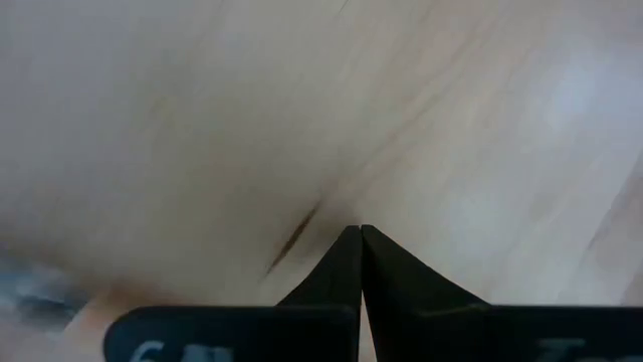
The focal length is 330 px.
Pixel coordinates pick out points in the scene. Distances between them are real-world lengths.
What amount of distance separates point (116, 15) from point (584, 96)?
0.624 feet

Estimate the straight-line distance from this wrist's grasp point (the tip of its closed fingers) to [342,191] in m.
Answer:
0.018

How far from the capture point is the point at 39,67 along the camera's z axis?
79 millimetres

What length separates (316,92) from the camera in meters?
0.106

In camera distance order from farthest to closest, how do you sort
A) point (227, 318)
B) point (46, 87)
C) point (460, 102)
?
1. point (460, 102)
2. point (46, 87)
3. point (227, 318)

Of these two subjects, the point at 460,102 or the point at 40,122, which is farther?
the point at 460,102

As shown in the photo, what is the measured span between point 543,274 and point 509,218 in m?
0.041

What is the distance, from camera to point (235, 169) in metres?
0.099

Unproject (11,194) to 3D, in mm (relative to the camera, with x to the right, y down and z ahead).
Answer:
(-79, 3, 81)

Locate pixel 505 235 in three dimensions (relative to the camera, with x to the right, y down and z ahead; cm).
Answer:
(8.5, 2.4, 15.2)

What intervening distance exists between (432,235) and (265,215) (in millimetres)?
73

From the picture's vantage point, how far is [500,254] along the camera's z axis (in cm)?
15.2

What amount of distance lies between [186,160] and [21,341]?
0.066 m

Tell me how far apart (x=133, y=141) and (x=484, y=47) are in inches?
5.13

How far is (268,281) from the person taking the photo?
0.109 m

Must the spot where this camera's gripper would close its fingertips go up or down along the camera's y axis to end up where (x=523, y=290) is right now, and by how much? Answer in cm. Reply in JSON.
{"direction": "down", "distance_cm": 3.4}

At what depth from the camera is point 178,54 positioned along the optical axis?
0.089 metres

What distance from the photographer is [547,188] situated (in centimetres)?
15.8

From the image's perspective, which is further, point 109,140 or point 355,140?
point 355,140

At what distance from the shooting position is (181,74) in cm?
9.0

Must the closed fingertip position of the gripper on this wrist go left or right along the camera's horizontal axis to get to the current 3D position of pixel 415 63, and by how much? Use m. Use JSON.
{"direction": "right", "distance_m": 0.023}

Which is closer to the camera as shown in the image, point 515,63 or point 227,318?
point 227,318

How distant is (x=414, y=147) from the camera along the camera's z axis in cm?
12.7

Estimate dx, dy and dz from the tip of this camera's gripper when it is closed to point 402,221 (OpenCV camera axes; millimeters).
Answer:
(21, -4, 20)

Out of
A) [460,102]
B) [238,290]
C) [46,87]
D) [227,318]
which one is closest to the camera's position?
[227,318]

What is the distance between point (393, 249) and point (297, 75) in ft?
0.199

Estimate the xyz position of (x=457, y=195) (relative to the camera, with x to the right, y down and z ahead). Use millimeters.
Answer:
(57, 5, 139)
